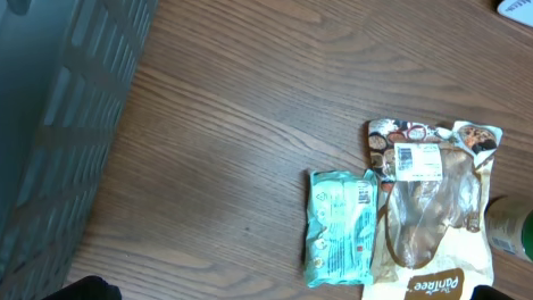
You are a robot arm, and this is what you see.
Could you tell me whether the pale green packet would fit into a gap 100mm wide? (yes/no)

yes

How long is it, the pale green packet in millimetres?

114

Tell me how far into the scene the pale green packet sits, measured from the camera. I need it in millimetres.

382

